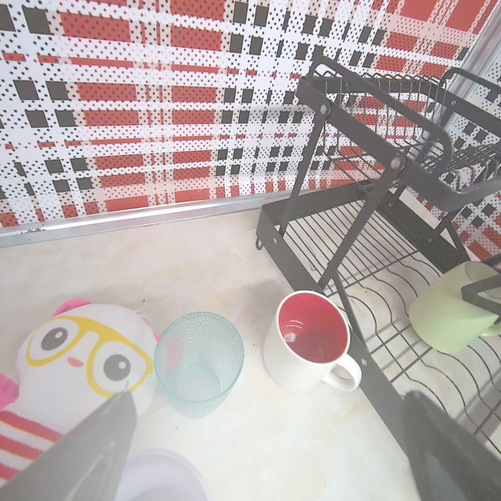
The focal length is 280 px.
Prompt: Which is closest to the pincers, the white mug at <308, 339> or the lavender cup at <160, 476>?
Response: The lavender cup is nearest.

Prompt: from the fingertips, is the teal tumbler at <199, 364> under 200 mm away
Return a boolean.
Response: false

